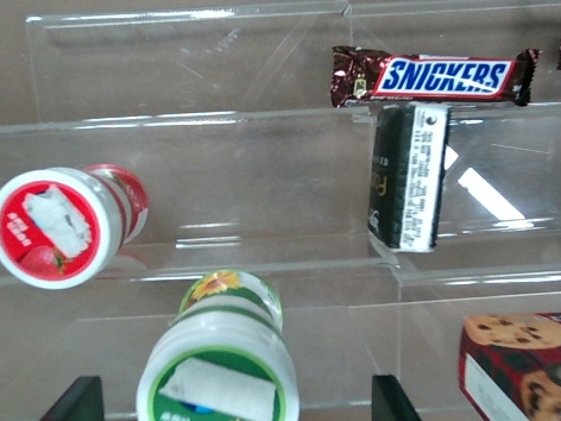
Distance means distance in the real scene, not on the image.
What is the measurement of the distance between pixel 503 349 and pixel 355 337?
0.074 meters

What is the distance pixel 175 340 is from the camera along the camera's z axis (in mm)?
150

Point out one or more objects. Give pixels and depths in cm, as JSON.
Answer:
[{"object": "green gum", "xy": [220, 383], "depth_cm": 14.7}, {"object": "red gum", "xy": [61, 222], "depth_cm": 19.9}]

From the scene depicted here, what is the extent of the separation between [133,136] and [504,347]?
29.2cm

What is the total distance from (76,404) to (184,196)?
0.850 feet

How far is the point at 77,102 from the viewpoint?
0.355 m

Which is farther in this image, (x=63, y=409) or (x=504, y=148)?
(x=504, y=148)

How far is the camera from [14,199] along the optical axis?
0.642 ft

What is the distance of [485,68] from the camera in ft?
1.047

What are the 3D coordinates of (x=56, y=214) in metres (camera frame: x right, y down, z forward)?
(-0.099, 0.002, 0.198)

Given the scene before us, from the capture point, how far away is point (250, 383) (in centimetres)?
14.8

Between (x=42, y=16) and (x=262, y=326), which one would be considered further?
(x=42, y=16)

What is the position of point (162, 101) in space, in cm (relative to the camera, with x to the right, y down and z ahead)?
(-9.3, -8.5, 35.8)

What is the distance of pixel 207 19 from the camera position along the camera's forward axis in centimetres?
35.1

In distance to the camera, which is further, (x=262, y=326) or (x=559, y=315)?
(x=559, y=315)

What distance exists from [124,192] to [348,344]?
147 millimetres

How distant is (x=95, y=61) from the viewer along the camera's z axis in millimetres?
351

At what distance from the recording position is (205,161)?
0.364 meters
